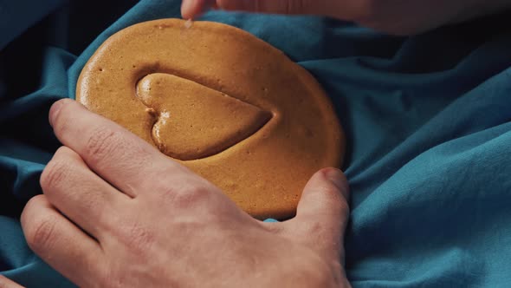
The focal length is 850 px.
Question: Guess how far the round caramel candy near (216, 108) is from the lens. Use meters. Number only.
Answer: 0.476

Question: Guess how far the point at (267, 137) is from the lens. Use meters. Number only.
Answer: 0.471

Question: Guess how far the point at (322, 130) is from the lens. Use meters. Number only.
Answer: 0.481

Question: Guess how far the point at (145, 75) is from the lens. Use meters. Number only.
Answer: 0.484

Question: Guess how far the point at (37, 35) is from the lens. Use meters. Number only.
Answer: 0.505

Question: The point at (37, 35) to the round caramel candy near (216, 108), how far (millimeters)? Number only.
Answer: 120

